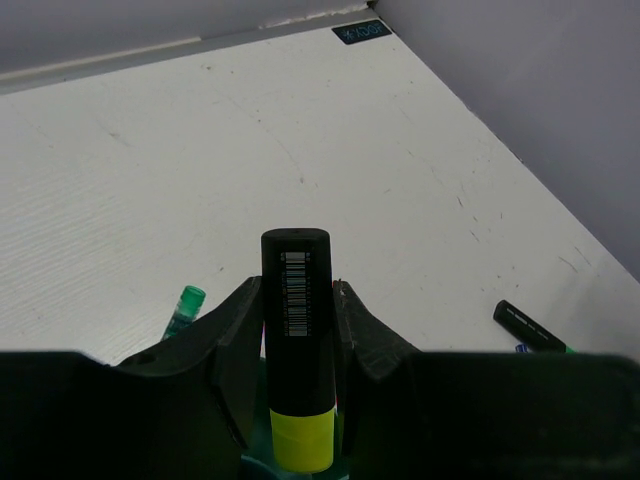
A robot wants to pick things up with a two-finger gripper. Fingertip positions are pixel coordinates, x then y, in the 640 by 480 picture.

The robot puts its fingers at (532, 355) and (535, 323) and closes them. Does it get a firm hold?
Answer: Yes

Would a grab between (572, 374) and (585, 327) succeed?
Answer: No

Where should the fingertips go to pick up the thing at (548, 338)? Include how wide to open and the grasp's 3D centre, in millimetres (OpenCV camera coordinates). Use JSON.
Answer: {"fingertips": [[517, 353], [530, 312]], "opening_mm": 56, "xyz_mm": [209, 87, 385]}

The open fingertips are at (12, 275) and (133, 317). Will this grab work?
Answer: No

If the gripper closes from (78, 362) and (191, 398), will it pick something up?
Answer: No

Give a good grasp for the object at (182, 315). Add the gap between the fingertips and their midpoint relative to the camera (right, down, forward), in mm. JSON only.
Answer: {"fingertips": [[149, 314], [213, 339]], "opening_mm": 32, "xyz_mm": [-62, 40, 188]}

